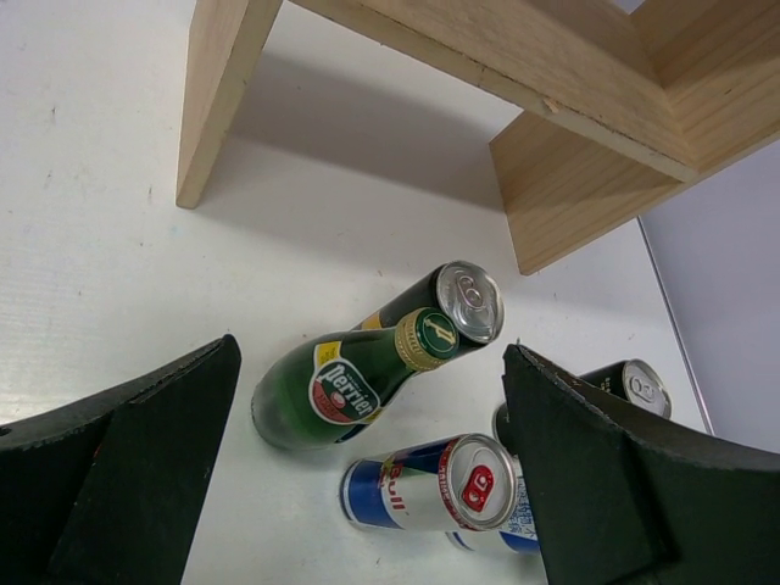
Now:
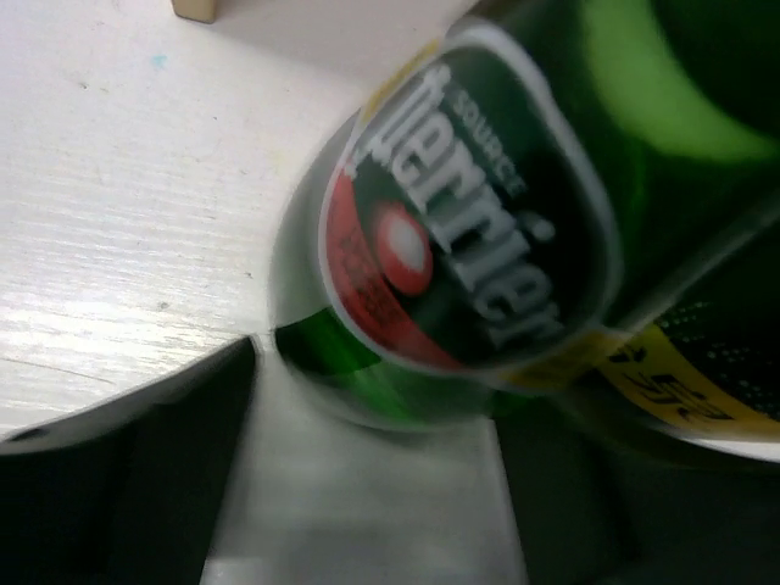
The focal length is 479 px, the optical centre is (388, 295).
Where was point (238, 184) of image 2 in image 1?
[218, 288]
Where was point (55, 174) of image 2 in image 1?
[134, 288]
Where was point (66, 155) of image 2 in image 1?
[137, 278]
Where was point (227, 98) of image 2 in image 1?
[208, 247]
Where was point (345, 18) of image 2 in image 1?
[259, 203]
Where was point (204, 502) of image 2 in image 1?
on the gripper
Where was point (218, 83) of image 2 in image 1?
[203, 239]
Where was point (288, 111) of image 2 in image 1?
[237, 252]
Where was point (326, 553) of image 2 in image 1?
[275, 450]
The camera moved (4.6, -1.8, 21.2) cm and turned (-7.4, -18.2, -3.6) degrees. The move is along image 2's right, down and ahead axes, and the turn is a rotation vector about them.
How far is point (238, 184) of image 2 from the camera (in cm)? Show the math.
Match in image 1: (218, 288)
Lens distortion: small
Corrected for the turn = (218, 288) rotated by (7.4, 18.2, 3.6) degrees = (379, 222)
Parallax in x = 379 - 238 = 141 px
Pixels from centre = 379 - 388 = -9 px
Depth = (focal length * move right - pixels from centre * move ahead) / parallax = (479 * 4.6 - (-9) * 21.2) / 141 = (2203.4 - (-190.8)) / 141 = 2394.2 / 141 = 17.0 cm
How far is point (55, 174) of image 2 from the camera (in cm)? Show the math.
Match in image 1: (134, 288)
Lens distortion: small
Corrected for the turn = (134, 288) rotated by (7.4, 18.2, 3.6) degrees = (307, 219)
Parallax in x = 307 - 55 = 252 px
Pixels from centre = 307 - 388 = -81 px
Depth = (focal length * move right - pixels from centre * move ahead) / parallax = (479 * 4.6 - (-81) * 21.2) / 252 = (2203.4 - (-1717.2)) / 252 = 3920.6 / 252 = 15.6 cm
